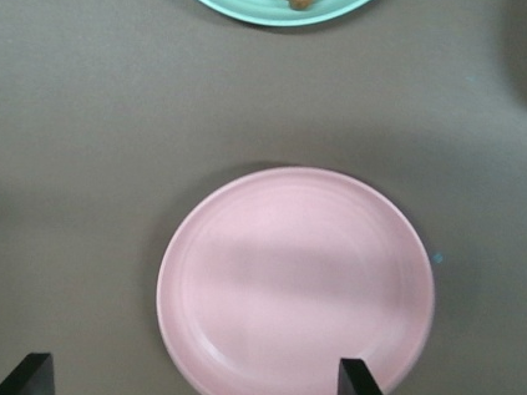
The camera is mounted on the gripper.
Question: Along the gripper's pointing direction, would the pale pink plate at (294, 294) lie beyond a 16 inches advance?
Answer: No.

